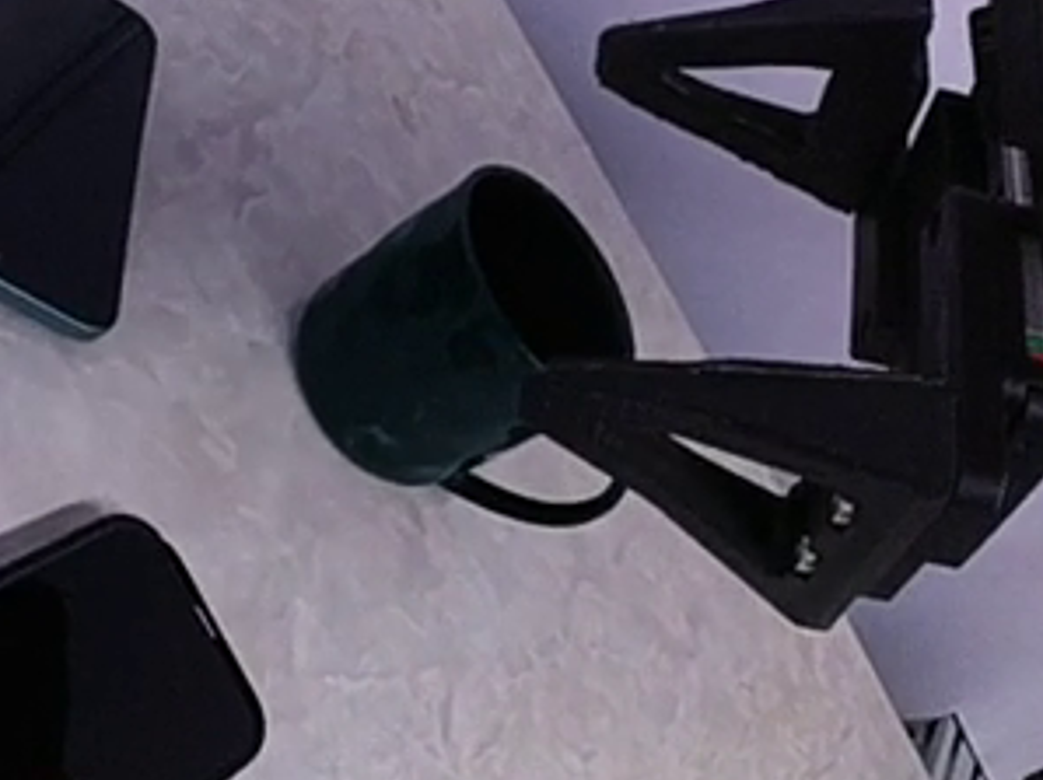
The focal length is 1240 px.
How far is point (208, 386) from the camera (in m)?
0.384
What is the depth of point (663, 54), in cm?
27.8
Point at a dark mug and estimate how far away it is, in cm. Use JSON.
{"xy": [446, 400], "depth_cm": 39.5}
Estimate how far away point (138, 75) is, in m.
0.420
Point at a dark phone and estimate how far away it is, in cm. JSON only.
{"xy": [64, 701], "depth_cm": 27.5}
